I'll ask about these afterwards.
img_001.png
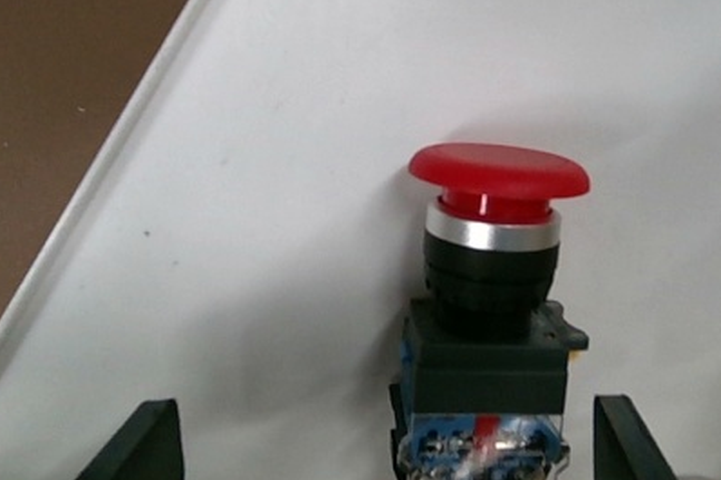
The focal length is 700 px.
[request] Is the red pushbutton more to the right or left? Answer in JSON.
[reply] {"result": "right"}
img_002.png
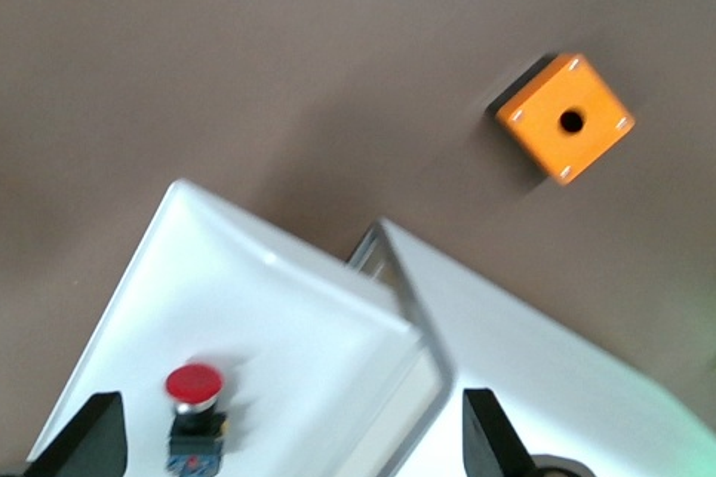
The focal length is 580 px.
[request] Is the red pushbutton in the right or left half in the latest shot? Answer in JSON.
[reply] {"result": "left"}
